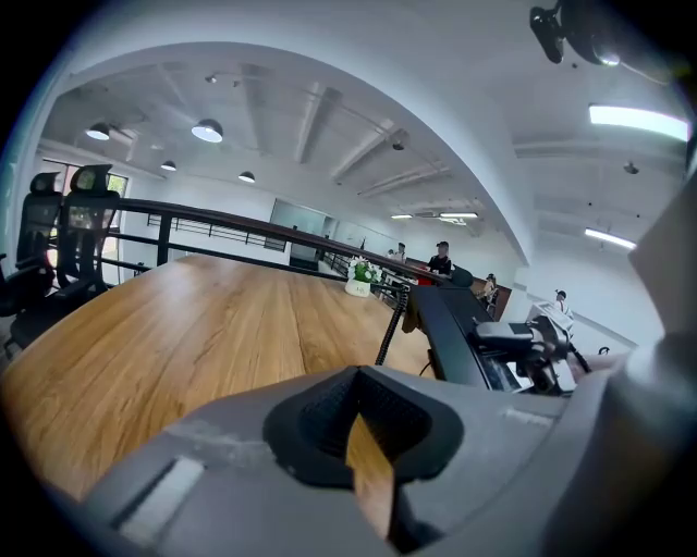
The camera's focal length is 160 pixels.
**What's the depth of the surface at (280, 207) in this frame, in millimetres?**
4634 mm.

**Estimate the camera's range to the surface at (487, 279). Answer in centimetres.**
379.1 cm.

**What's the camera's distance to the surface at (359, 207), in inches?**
204.1 in.

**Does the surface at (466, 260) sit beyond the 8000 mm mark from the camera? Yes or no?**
No.

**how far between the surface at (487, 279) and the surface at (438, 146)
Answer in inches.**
167.9 in.

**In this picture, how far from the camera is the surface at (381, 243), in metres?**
5.389 m.

